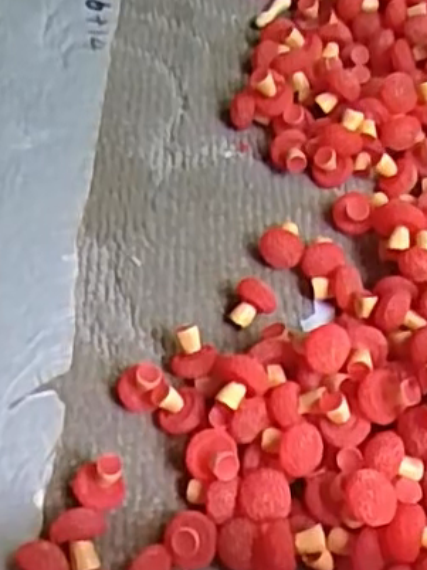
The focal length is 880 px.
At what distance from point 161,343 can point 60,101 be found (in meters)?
0.167

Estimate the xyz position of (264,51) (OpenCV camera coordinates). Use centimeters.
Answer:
(2.9, -13.5, 49.9)

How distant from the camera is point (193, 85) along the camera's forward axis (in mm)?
512

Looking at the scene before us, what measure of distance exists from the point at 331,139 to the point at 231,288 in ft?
0.311

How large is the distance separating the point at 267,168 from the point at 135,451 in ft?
0.564

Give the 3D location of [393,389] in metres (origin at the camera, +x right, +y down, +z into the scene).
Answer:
(0.073, 0.042, 0.353)

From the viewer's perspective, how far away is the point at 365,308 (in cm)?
41.3

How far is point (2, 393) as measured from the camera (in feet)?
1.342

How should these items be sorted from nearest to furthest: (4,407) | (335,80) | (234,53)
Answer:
1. (4,407)
2. (335,80)
3. (234,53)

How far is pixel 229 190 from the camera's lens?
46.9 cm

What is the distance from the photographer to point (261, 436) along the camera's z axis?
37.3 cm

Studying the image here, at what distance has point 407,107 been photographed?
458mm

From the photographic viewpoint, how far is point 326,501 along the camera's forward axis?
353mm

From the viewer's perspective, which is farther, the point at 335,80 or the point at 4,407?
the point at 335,80

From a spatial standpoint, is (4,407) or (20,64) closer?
(4,407)

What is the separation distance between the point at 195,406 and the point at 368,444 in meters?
0.080

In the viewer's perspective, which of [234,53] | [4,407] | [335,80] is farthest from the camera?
[234,53]

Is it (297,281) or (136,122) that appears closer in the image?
(297,281)

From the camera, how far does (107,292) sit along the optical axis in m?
0.441

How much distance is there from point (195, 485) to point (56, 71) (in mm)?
266

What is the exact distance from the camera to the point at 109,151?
48.4 centimetres

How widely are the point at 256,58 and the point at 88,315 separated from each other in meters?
0.177

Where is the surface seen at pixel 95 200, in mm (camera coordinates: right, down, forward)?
(-62, -45, 469)
